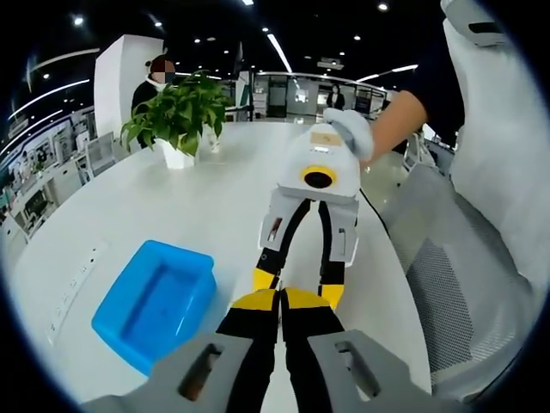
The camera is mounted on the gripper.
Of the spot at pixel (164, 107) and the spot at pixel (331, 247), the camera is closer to the spot at pixel (331, 247).
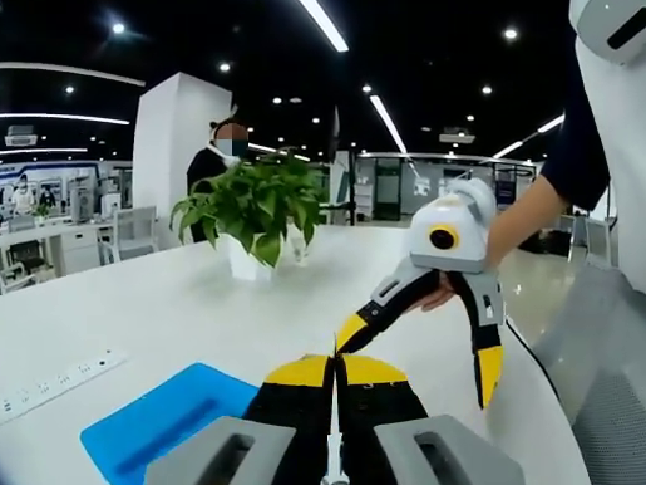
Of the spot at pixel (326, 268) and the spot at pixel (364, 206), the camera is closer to the spot at pixel (326, 268).
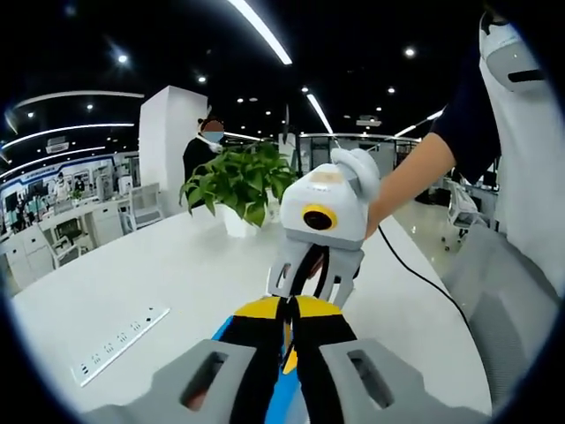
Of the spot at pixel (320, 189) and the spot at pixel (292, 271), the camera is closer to the spot at pixel (320, 189).
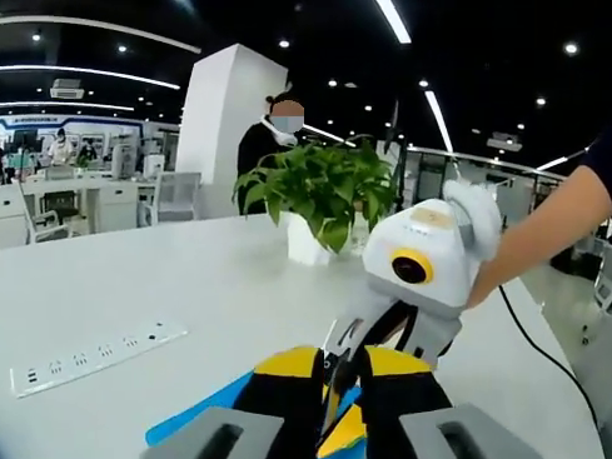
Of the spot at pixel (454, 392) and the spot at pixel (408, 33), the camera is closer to the spot at pixel (454, 392).
